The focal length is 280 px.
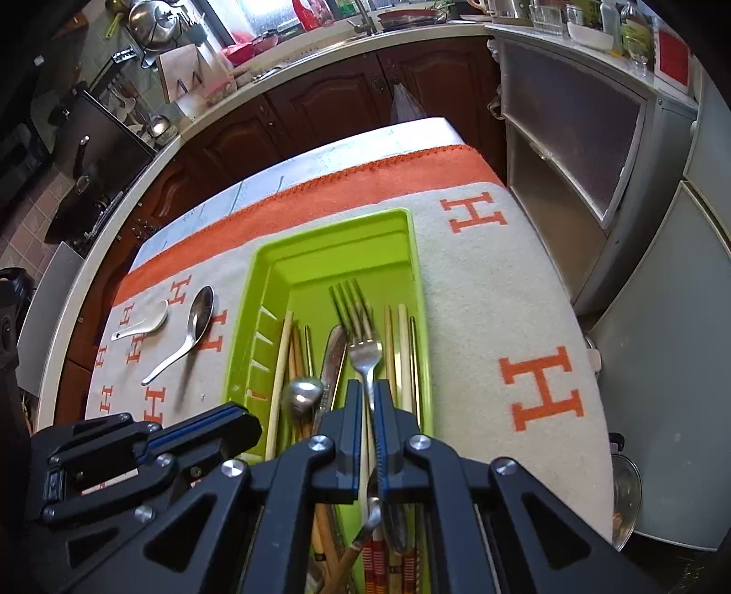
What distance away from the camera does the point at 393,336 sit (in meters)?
0.177

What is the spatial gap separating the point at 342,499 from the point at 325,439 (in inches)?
0.79

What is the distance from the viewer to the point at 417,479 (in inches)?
2.70

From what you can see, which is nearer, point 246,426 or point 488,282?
point 246,426

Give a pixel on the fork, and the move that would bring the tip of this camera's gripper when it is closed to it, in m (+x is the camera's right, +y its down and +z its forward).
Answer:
(364,354), offset (-0.002, -0.012, 0.040)

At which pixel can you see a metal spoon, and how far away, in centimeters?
(299, 394), 16.5 centimeters

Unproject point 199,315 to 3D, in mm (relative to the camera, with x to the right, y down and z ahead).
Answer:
(-174, 0, 253)

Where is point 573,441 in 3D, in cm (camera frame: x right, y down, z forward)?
(11.6, 7.1, 11.3)

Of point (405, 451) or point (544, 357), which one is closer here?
point (405, 451)

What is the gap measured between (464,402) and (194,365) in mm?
236

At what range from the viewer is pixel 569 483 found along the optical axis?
10.2 cm

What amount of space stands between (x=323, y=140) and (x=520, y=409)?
953mm

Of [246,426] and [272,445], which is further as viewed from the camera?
[272,445]

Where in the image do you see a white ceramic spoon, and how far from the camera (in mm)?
(146,320), 289 mm

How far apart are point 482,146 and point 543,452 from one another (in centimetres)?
102.3

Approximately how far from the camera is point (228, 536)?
0.144ft

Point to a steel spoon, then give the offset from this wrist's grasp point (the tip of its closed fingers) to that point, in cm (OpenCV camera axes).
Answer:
[201, 315], offset (-17.0, -3.6, 12.2)

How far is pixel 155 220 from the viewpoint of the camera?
0.605 m

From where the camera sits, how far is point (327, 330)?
19.6 cm

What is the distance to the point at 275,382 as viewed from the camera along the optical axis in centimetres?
17.5

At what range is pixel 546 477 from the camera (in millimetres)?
110

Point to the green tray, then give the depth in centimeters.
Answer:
(320, 256), 20.2 centimeters
